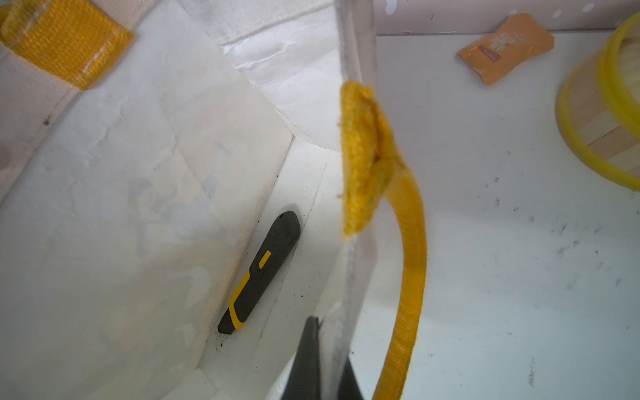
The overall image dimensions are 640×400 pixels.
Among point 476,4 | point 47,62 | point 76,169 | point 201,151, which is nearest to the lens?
point 47,62

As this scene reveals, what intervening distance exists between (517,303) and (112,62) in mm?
371

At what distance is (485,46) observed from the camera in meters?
0.302

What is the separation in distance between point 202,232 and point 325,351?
216 millimetres

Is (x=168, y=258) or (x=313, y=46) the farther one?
(x=168, y=258)

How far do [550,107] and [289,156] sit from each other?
320 mm

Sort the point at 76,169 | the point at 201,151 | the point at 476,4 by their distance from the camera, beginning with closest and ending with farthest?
the point at 76,169, the point at 201,151, the point at 476,4

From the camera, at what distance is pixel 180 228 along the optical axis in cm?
22.8

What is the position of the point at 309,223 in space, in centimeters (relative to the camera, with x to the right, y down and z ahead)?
(-1.3, 2.7, 29.8)

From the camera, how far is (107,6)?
120mm

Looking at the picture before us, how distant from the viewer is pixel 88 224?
16.7 centimetres

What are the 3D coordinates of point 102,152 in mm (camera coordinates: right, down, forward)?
(-145, -30, 155)

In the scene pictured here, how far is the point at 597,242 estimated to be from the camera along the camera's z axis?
0.763 ft

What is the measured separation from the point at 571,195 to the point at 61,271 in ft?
1.486

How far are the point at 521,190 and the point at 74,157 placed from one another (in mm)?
391

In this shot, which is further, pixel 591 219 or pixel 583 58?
pixel 583 58

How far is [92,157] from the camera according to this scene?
15.2 centimetres

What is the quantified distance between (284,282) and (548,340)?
263 millimetres

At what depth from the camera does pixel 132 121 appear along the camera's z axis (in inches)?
6.35

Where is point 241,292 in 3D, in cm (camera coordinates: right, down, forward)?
(-9.2, 10.1, 27.9)

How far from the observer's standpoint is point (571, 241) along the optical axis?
0.779 ft

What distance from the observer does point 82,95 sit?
0.134 meters

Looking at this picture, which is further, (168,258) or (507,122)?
(507,122)
